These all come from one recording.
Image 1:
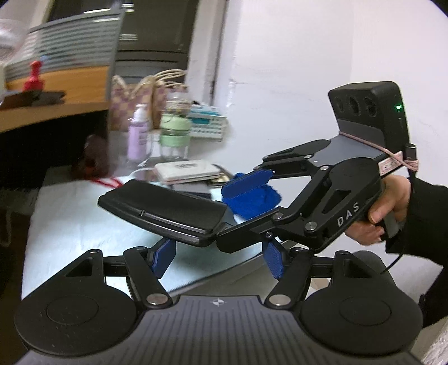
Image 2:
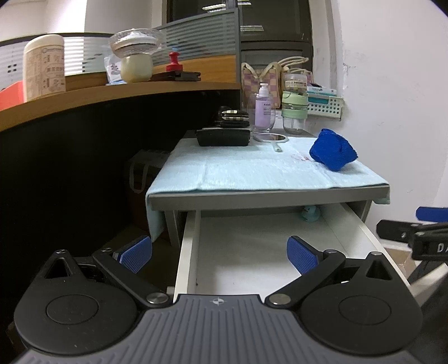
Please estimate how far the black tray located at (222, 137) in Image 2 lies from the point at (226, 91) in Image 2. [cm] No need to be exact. 44 centimeters
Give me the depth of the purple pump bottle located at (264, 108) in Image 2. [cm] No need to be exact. 57 centimeters
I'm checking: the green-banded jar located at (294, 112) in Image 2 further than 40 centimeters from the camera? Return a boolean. True
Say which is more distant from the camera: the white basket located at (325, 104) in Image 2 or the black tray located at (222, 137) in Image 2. The white basket
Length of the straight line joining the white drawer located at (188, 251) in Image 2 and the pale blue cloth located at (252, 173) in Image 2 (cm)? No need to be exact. 15 centimeters
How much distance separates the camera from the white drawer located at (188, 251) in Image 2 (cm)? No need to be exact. 29 centimeters
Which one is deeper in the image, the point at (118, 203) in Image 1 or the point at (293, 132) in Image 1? The point at (293, 132) in Image 1
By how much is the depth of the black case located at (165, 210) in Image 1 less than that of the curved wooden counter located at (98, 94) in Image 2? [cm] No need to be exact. 10 centimeters
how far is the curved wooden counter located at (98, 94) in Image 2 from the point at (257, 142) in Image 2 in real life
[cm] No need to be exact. 36 centimeters
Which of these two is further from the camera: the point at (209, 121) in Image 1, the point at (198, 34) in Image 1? The point at (198, 34) in Image 1
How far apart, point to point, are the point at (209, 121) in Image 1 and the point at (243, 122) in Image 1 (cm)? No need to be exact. 14 centimeters
